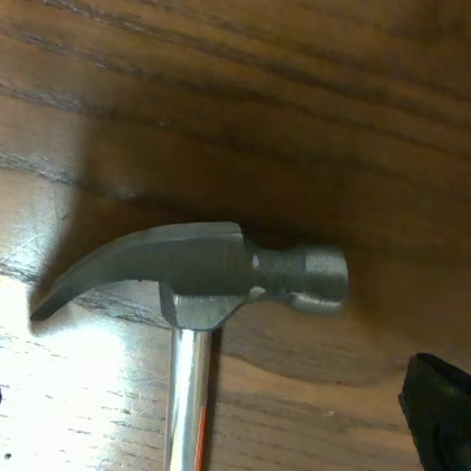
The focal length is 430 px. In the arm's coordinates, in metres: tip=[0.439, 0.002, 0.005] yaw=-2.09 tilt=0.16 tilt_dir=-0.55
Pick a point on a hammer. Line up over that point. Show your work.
Hammer: at (213, 267)
Spot straight below the gripper: (195, 353)
Gap right in the picture ≈ 0.004 m
Gap up in the picture ≈ 0.029 m
Picture right, in the arm's axes = (cos(yaw), sin(yaw)) = (cos(-2.09), sin(-2.09)) = (-0.496, -0.868)
Picture up, in the arm's axes = (-sin(yaw), cos(yaw)) = (0.868, -0.496)
Move = gap right * picture right + gap up * picture up = 0.004 * (-0.496, -0.868) + 0.029 * (0.868, -0.496) = (0.023, -0.018) m
Target = tip + move = (0.439, 0.002) + (0.023, -0.018) = (0.462, -0.016) m
Distance to move = sqrt(0.023^2 + (-0.018)^2) = 0.029 m
Lined up before the move (within 0.02 m)? 0.029 >= 0.02, so no
